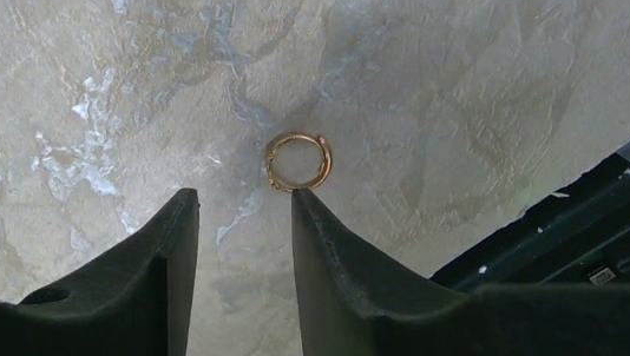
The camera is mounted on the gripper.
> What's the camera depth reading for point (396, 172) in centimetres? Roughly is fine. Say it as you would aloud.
Eighteen centimetres.
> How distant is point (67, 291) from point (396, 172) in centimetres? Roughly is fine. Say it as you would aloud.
Twelve centimetres.
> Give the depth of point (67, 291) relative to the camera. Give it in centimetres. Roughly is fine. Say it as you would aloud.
Seven centimetres.
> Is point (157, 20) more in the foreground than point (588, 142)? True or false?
True.
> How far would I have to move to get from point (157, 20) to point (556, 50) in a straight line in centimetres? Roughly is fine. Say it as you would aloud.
Twelve centimetres.
